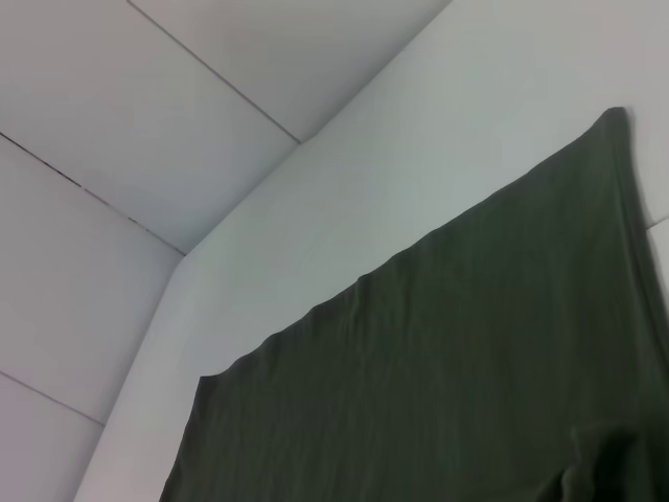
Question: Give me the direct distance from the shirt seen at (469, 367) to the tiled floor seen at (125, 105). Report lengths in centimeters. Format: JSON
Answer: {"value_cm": 84.0}

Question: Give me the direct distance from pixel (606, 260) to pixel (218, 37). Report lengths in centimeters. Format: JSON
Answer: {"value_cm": 73.2}

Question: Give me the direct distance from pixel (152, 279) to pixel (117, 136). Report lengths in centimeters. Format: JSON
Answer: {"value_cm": 27.5}

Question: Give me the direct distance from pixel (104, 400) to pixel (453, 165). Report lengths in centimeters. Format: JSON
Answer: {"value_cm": 73.9}

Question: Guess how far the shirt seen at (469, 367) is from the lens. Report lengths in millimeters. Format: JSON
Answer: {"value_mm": 387}

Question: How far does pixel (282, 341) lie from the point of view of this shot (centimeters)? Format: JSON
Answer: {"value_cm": 63.3}

